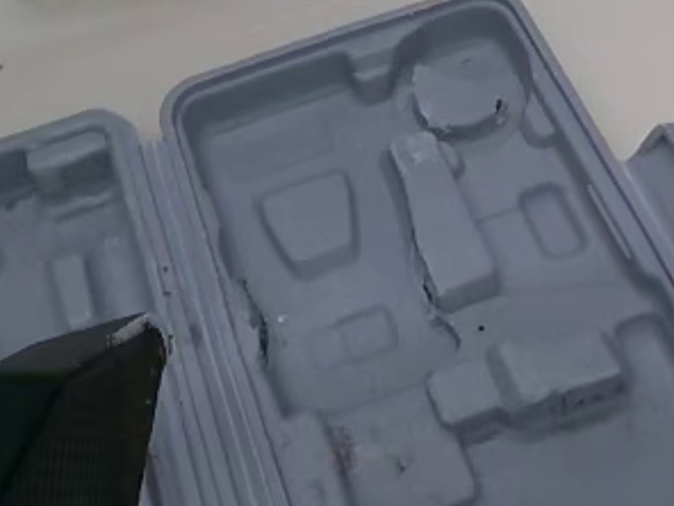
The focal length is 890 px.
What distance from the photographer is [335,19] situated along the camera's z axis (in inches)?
11.83

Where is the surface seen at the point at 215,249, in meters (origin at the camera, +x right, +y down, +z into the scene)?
(-0.034, -0.001, 0.255)

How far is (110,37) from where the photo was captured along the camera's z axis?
0.312 meters

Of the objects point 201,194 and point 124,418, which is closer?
point 124,418

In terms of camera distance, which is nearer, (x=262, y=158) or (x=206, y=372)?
(x=206, y=372)

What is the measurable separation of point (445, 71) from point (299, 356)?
10.1cm

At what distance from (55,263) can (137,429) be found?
0.586 feet

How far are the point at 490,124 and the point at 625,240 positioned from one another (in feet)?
0.179

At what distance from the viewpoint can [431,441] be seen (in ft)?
0.733

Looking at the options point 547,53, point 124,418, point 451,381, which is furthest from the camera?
point 547,53

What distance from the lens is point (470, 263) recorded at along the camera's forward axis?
0.238 m

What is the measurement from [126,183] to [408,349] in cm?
9.5

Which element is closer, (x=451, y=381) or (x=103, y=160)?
(x=451, y=381)

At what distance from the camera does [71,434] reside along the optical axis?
0.076 meters

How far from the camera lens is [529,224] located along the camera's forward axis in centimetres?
24.6

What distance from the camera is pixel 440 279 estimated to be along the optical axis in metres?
0.237

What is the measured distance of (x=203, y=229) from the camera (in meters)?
0.258

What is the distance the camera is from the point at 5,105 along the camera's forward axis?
0.304 metres

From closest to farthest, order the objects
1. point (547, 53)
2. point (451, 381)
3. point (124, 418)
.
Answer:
point (124, 418), point (451, 381), point (547, 53)

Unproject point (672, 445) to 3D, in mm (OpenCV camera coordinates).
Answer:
(83, 48, 215)

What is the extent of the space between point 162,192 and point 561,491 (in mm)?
139

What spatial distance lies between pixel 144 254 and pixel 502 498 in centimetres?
11.6

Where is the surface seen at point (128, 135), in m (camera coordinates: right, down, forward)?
(-0.062, -0.035, 0.270)
